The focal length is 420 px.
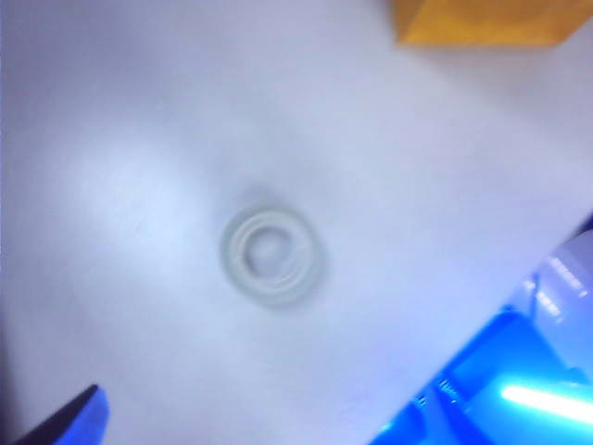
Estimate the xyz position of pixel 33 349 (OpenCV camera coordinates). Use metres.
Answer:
(-0.122, 0.057, 0.191)

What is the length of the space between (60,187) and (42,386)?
9.1cm

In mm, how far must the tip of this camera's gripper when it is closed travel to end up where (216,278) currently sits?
114

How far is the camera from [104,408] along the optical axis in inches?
3.69

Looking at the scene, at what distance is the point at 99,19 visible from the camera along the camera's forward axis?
0.216 m

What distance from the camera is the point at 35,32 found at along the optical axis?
0.211 meters

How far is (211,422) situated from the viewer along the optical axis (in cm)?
19.5

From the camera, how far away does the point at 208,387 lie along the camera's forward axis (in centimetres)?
19.7

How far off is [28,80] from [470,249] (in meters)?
0.238

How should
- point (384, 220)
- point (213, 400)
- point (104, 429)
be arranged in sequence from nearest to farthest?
point (104, 429), point (213, 400), point (384, 220)

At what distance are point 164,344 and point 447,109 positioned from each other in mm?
188

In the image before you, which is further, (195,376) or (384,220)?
(384,220)

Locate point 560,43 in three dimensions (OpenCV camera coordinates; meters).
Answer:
(0.143, -0.101, 0.236)

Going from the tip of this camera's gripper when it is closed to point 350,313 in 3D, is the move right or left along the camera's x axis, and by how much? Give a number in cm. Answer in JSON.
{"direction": "right", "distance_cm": 3.2}

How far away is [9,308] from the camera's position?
192 mm

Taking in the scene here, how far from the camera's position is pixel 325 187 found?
0.216 m

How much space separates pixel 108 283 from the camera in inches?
7.80

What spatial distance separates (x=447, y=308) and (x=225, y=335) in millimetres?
111

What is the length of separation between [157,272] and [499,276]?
0.566ft

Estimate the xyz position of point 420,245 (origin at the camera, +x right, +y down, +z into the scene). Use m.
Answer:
(0.060, 0.011, 0.217)

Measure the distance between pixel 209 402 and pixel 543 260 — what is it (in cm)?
18.3

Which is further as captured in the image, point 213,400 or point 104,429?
point 213,400

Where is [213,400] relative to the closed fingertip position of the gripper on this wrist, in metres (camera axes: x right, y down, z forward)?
(-0.033, 0.044, 0.101)

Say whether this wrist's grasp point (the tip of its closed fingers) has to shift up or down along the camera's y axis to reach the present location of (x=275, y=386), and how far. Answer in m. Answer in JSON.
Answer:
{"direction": "down", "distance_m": 0.039}

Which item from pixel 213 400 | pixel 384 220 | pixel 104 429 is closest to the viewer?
pixel 104 429

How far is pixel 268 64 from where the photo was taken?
0.222m

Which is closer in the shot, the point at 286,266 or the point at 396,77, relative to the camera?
the point at 286,266
